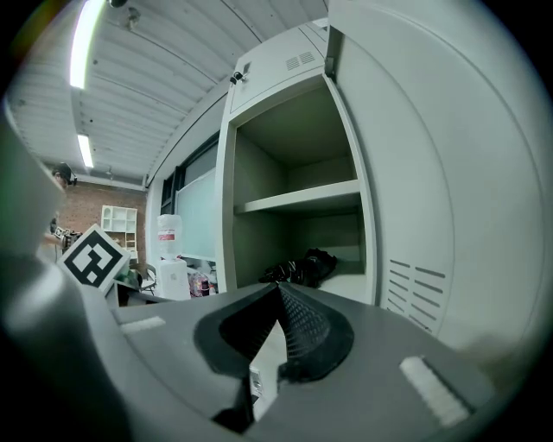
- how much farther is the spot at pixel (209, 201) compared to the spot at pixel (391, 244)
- 145.8 cm
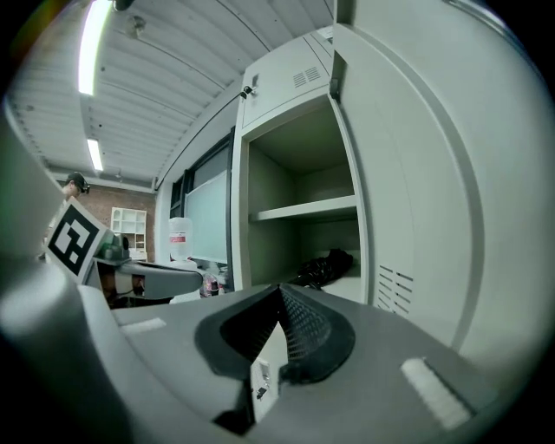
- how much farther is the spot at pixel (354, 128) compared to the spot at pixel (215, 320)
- 11.1 cm
